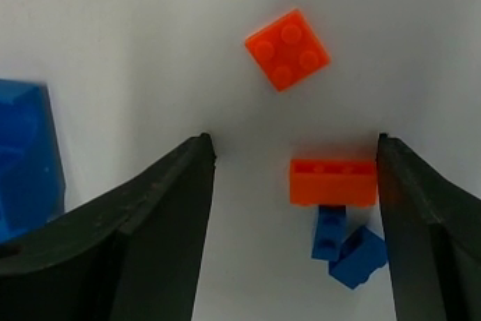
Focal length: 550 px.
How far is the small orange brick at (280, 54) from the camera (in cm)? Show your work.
Physical size ≈ 1.6 cm
Endpoints: (261, 68), (312, 33)
Apparent size = √((312 - 261)² + (68 - 33)²) = 62 px
Depth = focal length × physical size / apparent size = 550 × 1.6 / 62 = 14.2 cm
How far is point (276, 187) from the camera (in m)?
0.156
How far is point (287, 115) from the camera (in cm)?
14.7
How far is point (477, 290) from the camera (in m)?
0.060
